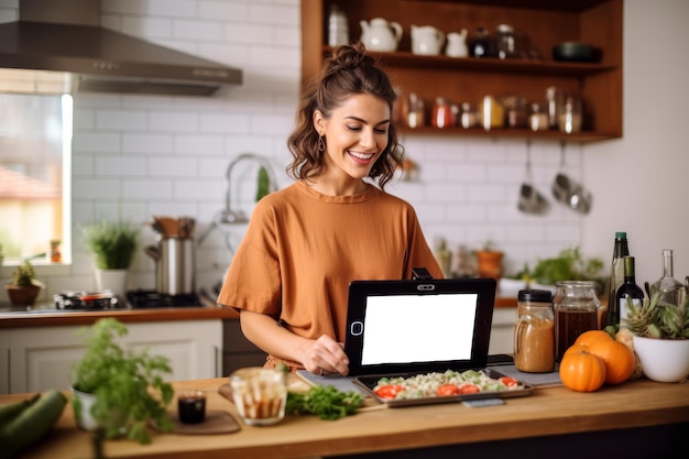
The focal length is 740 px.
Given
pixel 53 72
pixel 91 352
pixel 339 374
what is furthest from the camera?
pixel 53 72

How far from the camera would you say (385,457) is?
1.54 m

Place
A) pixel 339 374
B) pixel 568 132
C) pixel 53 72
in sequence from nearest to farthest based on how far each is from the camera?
pixel 339 374 → pixel 53 72 → pixel 568 132

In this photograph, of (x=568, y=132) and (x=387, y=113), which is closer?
(x=387, y=113)

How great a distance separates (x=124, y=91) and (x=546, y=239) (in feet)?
8.73

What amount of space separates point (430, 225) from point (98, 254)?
1.90 metres

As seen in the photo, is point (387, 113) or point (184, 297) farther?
point (184, 297)

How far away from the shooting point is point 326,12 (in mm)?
4082

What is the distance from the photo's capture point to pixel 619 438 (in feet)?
5.74

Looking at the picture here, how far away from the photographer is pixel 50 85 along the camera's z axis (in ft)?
12.0

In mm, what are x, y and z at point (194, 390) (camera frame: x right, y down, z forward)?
(-368, 394, 1808)

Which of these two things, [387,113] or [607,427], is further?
[387,113]

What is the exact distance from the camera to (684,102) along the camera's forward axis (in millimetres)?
3865

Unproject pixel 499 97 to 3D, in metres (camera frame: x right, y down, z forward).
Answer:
(0.92, -0.79, 4.40)

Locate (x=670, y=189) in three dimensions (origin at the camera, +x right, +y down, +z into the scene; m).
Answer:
(1.75, -0.21, 3.94)

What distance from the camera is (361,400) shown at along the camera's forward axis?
1644 millimetres

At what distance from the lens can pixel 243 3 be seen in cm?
404

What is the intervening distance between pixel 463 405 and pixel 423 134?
2875mm

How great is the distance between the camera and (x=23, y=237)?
3.81 m

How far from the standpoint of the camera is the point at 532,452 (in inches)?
65.3

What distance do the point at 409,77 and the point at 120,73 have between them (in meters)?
1.74

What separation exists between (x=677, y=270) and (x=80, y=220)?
123 inches

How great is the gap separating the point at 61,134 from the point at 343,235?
2.23 meters
